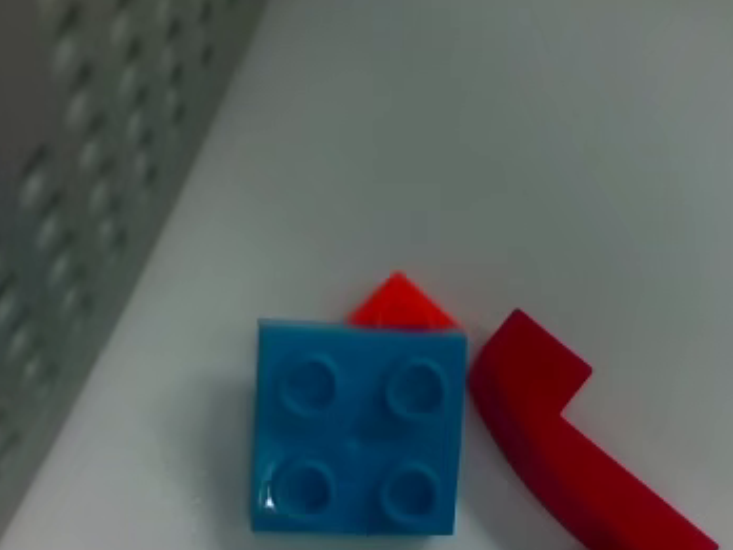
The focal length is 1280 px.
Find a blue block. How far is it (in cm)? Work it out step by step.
Pixel: (357, 443)
Edge pixels: (256, 425), (460, 437)
Apparent size = √((460 - 256)² + (437 - 425)²) = 204 px
Real size ≈ 3.0 cm
Distance from the camera = focal length × real size / apparent size = 1280 × 3.0 / 204 = 18.8 cm
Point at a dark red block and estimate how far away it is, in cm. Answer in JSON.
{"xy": [647, 548], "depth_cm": 19.0}
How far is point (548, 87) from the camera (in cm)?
22.3
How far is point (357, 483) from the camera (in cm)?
18.8
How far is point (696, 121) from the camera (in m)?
0.225
